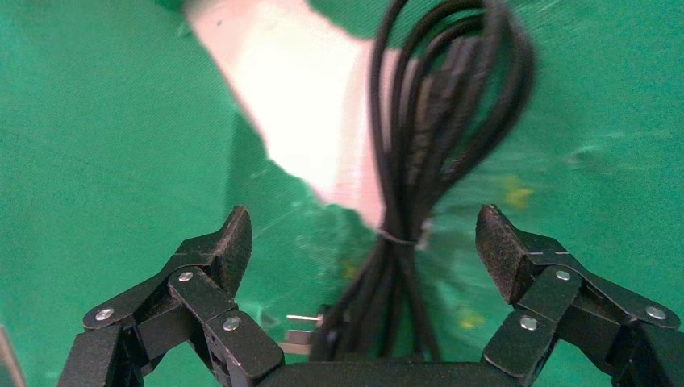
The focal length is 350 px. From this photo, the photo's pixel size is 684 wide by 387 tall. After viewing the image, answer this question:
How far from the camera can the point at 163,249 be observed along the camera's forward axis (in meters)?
0.242

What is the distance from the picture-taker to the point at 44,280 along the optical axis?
0.300 meters

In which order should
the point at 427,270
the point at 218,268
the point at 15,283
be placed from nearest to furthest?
the point at 218,268 < the point at 427,270 < the point at 15,283

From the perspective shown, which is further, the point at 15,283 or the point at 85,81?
the point at 15,283

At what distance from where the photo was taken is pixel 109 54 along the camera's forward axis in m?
0.205

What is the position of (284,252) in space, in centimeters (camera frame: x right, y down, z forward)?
(-3.5, 3.3, 20.9)

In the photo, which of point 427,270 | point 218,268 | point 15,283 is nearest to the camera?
point 218,268

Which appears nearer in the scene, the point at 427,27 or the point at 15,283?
the point at 427,27

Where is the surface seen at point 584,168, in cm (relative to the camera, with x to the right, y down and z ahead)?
(10.3, -1.2, 14.9)

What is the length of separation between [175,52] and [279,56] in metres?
0.063

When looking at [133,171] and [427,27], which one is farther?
[133,171]

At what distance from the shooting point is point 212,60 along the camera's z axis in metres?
0.184

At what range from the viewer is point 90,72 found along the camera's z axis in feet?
0.704

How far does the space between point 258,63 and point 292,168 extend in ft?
0.182

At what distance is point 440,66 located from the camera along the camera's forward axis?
0.143m

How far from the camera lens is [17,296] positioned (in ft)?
1.050

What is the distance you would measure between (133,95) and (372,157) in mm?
150

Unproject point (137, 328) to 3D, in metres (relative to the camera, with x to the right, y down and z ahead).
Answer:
(-0.055, 0.035, 0.092)

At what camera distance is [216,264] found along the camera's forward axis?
11.8 centimetres

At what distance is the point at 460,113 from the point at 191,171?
15.9cm

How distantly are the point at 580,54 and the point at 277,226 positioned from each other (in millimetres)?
165

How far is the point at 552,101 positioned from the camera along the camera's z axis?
14.4 cm

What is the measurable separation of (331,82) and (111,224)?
19.7 cm
